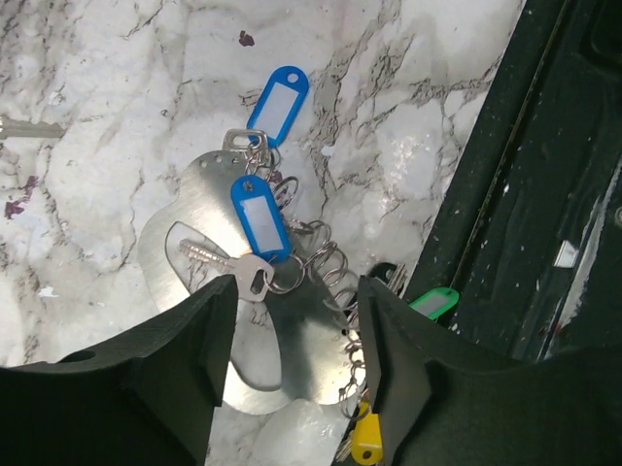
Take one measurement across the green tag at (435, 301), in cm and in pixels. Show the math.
Actual size ≈ 1.4 cm
Opposite edges: (428, 291), (442, 312)
Apparent size = √((442 - 428)² + (312 - 291)²) = 25 px
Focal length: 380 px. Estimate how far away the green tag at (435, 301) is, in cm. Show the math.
Distance = focal length · actual size / apparent size = 380 · 1.4 / 25 = 21.3 cm
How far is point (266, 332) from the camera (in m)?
0.207
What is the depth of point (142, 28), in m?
0.204
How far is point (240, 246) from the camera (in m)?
0.207
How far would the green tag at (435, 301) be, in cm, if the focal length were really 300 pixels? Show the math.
Distance = focal length · actual size / apparent size = 300 · 1.4 / 25 = 16.8 cm
